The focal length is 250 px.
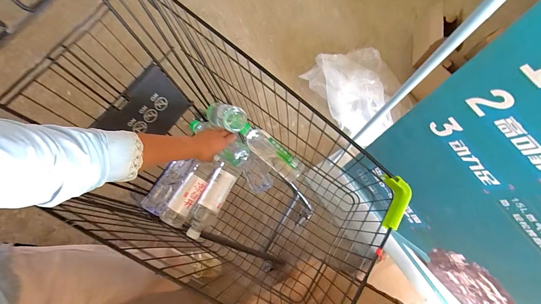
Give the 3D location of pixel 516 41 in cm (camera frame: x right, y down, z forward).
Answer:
(33.3, -14.9, 33.8)

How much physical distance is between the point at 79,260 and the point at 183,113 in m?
0.390

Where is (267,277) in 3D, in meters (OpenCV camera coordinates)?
(-0.007, 0.311, 0.621)

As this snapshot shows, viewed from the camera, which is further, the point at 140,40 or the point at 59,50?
the point at 140,40

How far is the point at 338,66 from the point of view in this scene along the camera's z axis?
1.177m

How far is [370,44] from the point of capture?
131.9cm

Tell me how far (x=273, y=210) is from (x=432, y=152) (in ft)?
1.351

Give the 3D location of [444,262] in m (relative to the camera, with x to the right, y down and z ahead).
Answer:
(0.536, 0.340, 0.772)

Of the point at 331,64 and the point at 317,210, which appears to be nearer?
the point at 317,210

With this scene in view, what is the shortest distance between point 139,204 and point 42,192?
44.9 centimetres

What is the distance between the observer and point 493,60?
373mm

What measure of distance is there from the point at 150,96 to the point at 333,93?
823 mm

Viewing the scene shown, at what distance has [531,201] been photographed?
0.429m

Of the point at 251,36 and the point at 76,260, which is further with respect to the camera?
the point at 251,36

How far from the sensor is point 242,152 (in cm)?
64.9

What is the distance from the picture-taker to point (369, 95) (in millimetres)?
1143

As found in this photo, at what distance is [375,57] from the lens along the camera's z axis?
1.273 meters

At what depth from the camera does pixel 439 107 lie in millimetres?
492

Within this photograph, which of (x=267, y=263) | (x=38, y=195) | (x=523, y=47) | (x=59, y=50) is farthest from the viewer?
(x=267, y=263)

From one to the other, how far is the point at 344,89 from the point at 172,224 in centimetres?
91.6

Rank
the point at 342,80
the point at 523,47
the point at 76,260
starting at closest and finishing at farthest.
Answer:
the point at 523,47 < the point at 76,260 < the point at 342,80

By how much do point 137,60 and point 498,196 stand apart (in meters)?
0.764

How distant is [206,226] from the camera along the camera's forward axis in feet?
2.213
